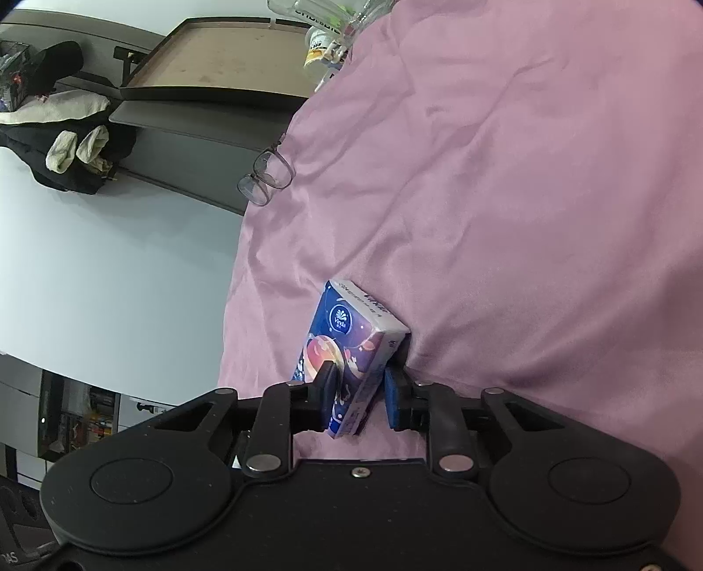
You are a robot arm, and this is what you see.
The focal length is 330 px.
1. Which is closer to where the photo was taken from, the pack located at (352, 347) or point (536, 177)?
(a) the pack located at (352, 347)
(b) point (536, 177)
b
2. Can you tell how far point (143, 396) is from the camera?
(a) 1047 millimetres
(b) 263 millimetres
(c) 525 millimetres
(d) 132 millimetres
a
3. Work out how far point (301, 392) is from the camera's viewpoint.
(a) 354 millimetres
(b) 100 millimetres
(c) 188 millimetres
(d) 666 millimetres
b
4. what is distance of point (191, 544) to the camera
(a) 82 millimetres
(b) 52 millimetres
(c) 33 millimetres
c
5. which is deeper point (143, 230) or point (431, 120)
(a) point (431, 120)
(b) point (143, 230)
b
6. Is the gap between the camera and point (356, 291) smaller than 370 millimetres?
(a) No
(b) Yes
b
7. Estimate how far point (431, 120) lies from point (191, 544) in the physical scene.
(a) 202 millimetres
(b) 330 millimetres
a
